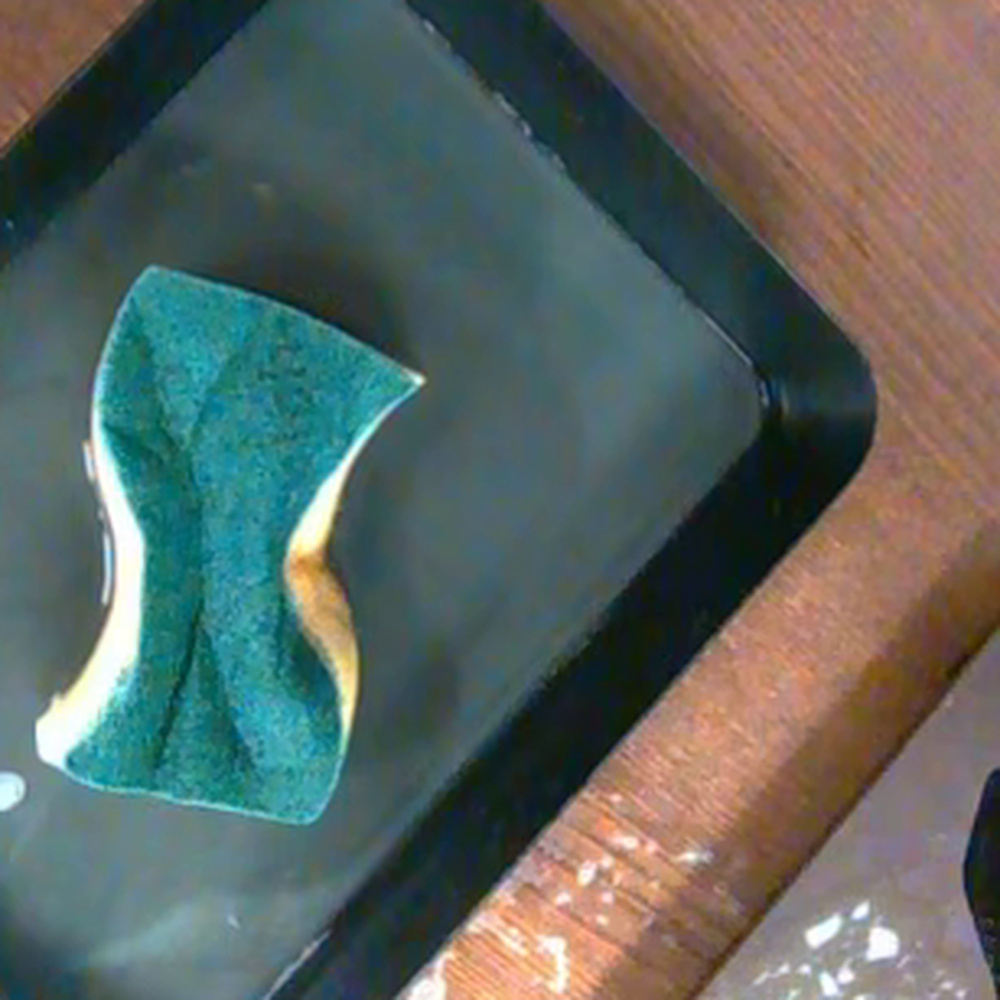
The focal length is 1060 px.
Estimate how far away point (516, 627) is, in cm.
28.3
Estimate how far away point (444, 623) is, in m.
0.28
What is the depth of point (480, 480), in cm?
27.8
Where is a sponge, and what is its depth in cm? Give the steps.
Position in the image: (245, 395)
Edge pixels: (175, 799), (273, 304)
Size in pixels = √((273 − 175)² + (799 − 304)²) = 505 px
True size ≈ 11.3 cm
Distance from the camera = focal length × true size ÷ size in pixels = 1060 × 11.3 ÷ 505 = 23.7 cm
